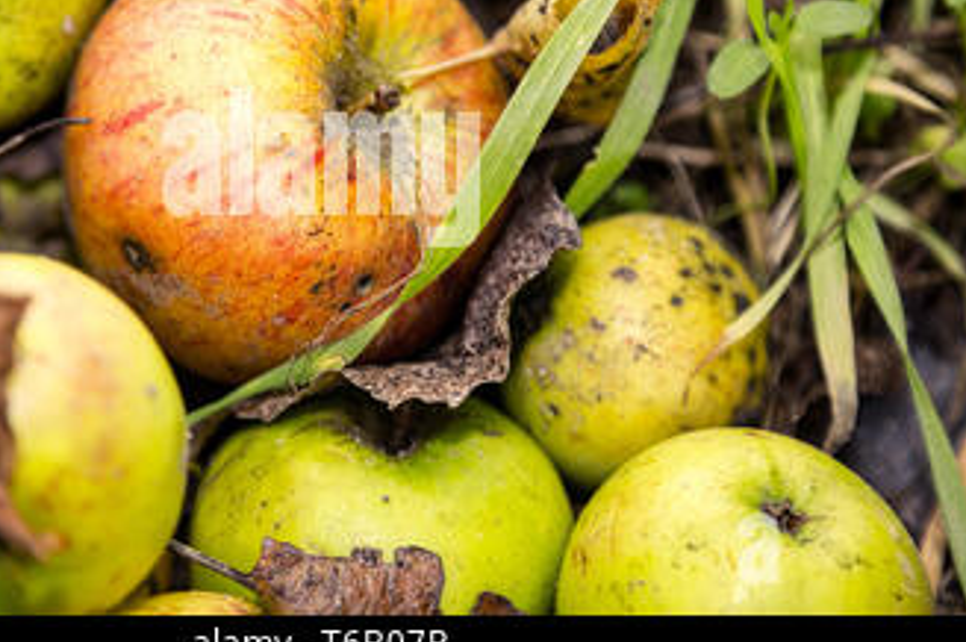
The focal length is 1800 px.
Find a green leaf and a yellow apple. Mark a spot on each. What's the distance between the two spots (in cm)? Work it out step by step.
Green leaf: pixel (655, 51), depth ≈ 30.3 cm
Yellow apple: pixel (390, 499), depth ≈ 27.8 cm
Gap in the image plane ≈ 8.4 cm
Depth gap = 30.3 - 27.8 = 2.5 cm
Total distance = √(gap in the image plane² + depth gap²) = √(8.4² + 2.5²) = 8.8 cm
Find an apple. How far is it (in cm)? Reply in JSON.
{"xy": [272, 139], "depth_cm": 28.0}
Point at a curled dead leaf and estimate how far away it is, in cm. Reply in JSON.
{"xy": [475, 325], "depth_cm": 29.6}
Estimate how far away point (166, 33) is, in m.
0.29
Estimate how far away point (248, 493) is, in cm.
28.5
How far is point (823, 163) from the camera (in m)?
0.30
